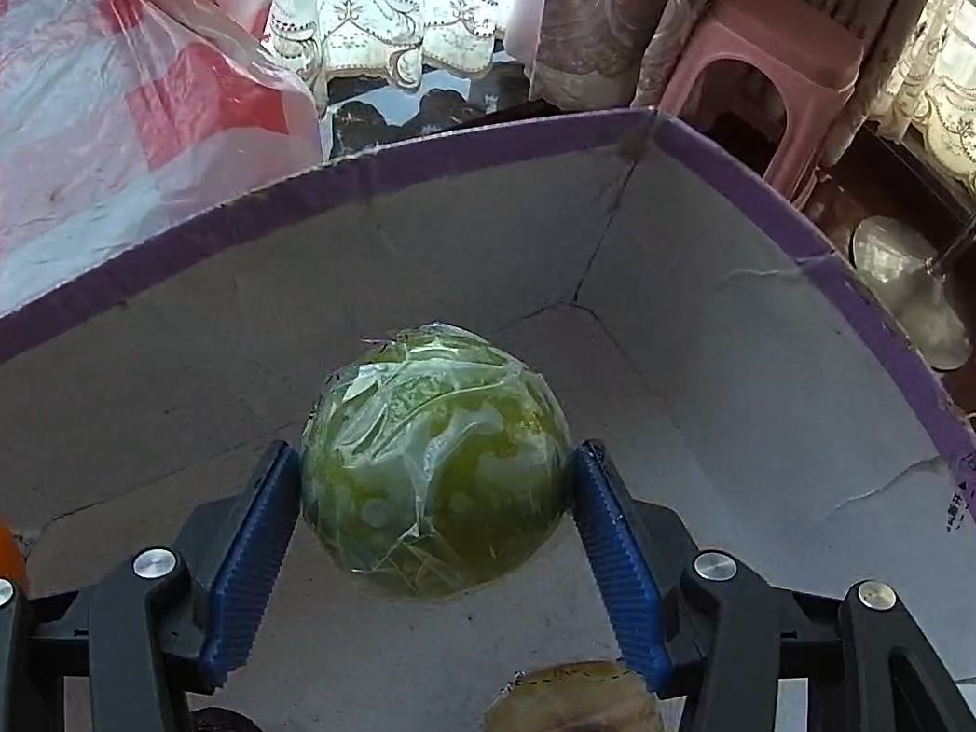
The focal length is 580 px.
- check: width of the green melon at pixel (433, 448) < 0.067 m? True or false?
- true
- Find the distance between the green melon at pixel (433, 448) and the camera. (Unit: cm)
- 9.4 cm
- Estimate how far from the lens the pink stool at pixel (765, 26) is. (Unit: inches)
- 28.0 in
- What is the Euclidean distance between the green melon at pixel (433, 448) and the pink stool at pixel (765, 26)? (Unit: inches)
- 36.7 in
